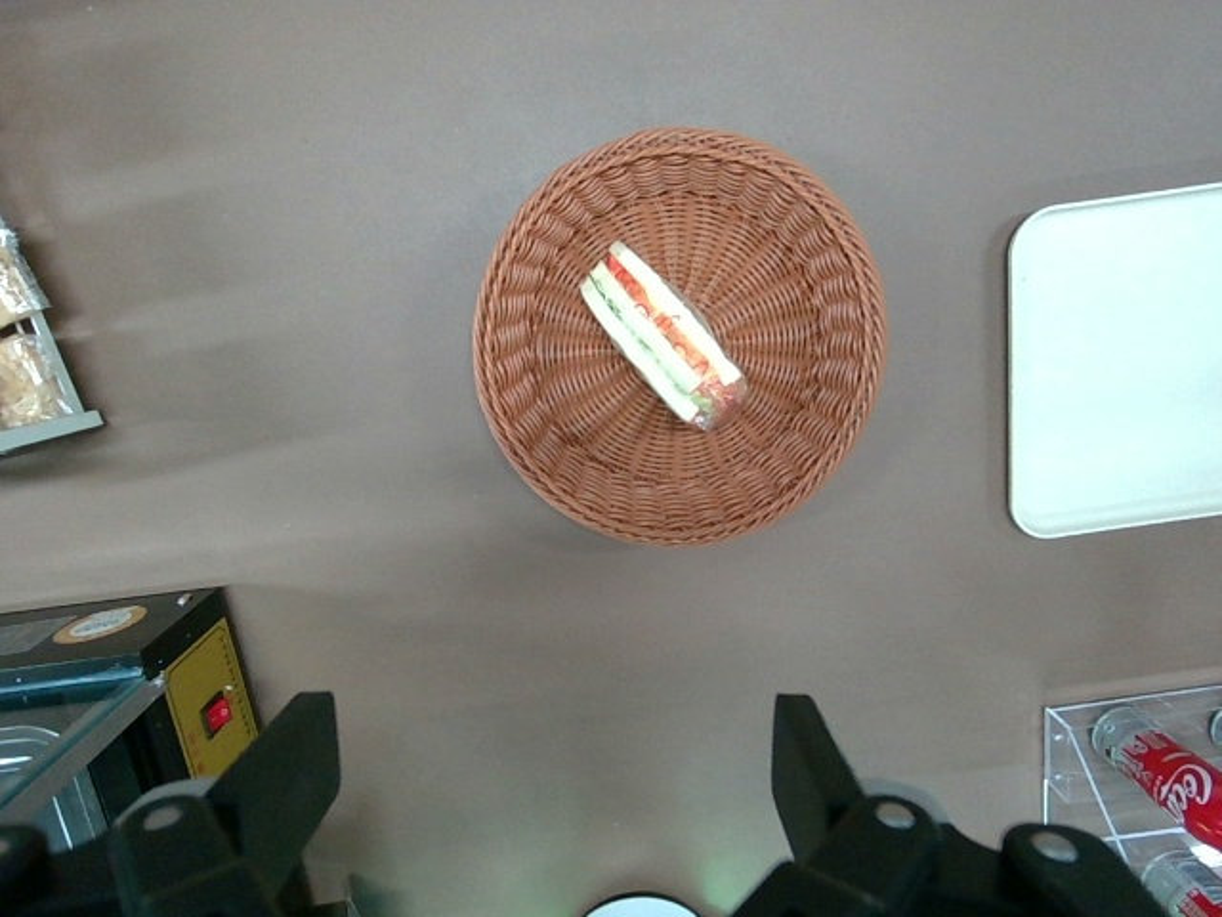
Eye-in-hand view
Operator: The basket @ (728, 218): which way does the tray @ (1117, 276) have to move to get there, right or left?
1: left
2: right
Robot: 1
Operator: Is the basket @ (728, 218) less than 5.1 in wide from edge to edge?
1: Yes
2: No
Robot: 2
